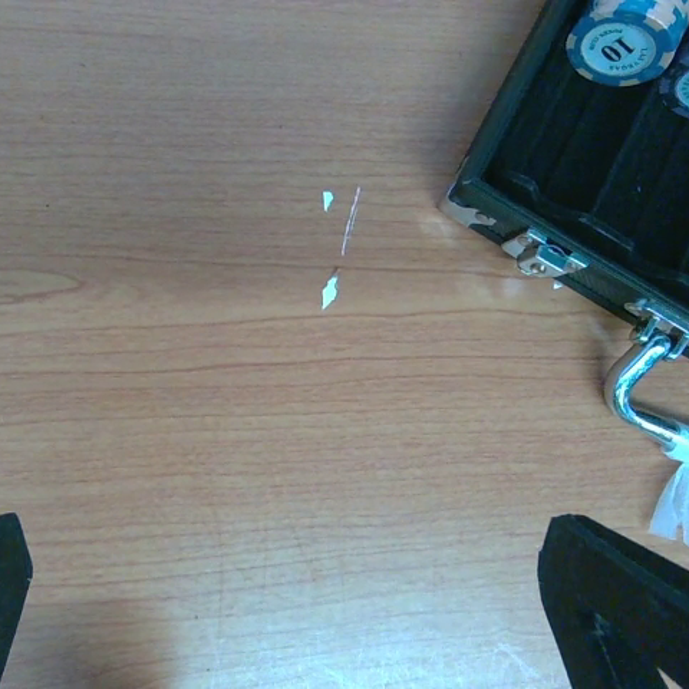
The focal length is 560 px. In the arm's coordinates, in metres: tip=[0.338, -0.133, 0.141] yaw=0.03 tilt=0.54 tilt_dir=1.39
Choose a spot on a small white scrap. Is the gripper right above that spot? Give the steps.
Small white scrap: at (329, 294)
Going straight down, the gripper lands at: (243, 465)
Gap right in the picture ≈ 0.034 m
Gap up in the picture ≈ 0.069 m
Picture right, in the arm's axes = (cos(yaw), sin(yaw)) = (cos(0.03), sin(0.03)) = (1.000, 0.030)
Picture up, in the arm's axes = (-sin(yaw), cos(yaw)) = (-0.030, 1.000)
Move = gap right × picture right + gap up × picture up = 0.034 × (1.000, 0.030) + 0.069 × (-0.030, 1.000) = (0.032, 0.070) m
Target = tip + move = (0.338, -0.133) + (0.032, 0.070) = (0.370, -0.063) m
Length of the move = √(0.032² + 0.070²) = 0.077 m
Lined up (within 0.02 m)? 0.077 ≥ 0.02, so no
